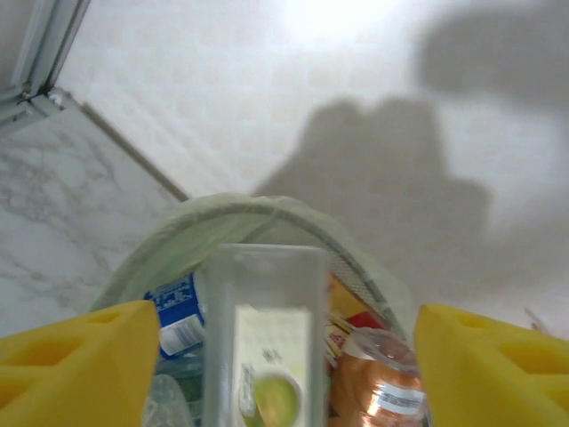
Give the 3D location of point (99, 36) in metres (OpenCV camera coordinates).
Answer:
(-0.247, -0.235, 0.463)

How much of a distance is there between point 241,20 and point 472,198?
35.9cm

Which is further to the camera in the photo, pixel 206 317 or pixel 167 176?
pixel 167 176

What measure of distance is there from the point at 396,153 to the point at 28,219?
1.477 feet

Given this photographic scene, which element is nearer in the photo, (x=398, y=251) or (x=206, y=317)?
(x=206, y=317)

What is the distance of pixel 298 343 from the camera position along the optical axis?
0.504ft

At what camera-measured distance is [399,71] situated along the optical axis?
0.383 metres

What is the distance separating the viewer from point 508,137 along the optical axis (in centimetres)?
38.7

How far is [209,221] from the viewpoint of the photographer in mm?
220

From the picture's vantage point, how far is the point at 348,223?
0.526m

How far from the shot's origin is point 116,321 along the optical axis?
78 millimetres

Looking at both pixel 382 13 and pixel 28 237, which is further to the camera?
pixel 28 237

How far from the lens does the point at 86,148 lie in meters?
0.499

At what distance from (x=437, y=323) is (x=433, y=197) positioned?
414 mm

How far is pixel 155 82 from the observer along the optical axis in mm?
479

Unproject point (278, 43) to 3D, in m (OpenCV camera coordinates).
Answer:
(-0.005, -0.196, 0.403)

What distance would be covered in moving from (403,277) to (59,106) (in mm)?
588
